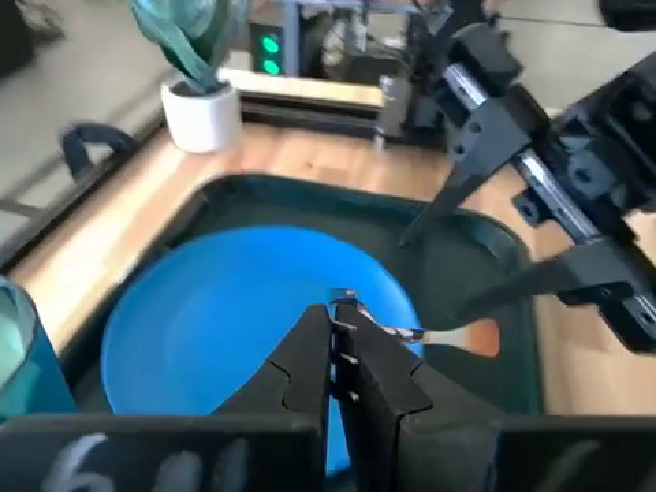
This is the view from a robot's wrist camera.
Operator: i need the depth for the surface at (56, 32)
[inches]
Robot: The depth is 147.1 inches.
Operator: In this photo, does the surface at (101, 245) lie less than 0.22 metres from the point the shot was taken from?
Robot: no
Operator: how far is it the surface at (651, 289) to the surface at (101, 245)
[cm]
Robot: About 45.8 centimetres, straight-line.
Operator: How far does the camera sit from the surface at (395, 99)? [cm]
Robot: About 65.3 centimetres.
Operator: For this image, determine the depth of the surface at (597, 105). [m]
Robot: I'd estimate 0.195 metres.
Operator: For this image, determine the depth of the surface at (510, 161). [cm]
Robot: 23.1 centimetres or so.
